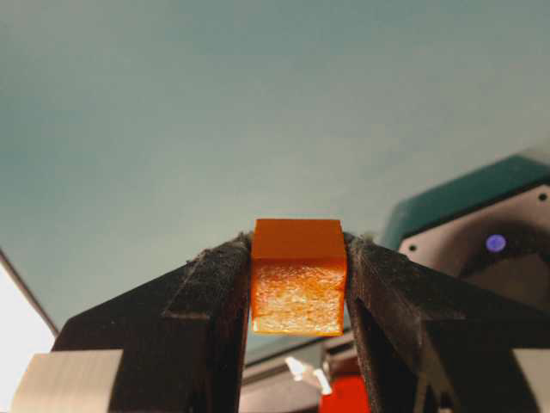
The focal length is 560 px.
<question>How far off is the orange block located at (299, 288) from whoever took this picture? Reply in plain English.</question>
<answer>It's about 132 millimetres away.</answer>
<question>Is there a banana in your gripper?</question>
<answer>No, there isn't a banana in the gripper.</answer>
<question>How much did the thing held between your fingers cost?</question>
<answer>Can't tell from the photo.</answer>
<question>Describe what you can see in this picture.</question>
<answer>Two dark gripper fingers hold an orange block above a plain blue-green surface, with a dark green and grey object to the right and something bright red below.</answer>
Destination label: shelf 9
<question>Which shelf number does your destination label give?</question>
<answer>The label gives shelf 9.</answer>
